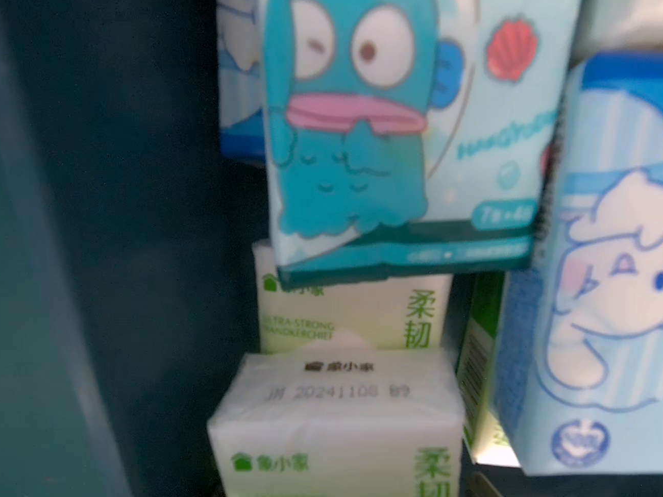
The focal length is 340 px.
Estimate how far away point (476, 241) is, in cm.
6.0
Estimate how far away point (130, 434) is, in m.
0.066
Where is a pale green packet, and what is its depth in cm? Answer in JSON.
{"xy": [334, 429], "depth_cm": 7.0}
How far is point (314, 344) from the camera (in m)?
0.087
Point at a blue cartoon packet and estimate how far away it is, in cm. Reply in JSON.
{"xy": [416, 50], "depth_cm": 5.1}
